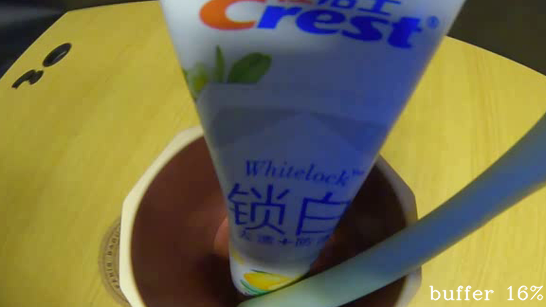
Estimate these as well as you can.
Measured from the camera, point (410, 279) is 70 mm away.
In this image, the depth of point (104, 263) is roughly 201 mm.
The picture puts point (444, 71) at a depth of 270 mm.
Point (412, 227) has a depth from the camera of 67 mm.
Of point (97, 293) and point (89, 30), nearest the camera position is point (97, 293).
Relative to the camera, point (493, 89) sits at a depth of 255 mm.
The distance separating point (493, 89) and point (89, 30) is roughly 557 mm.
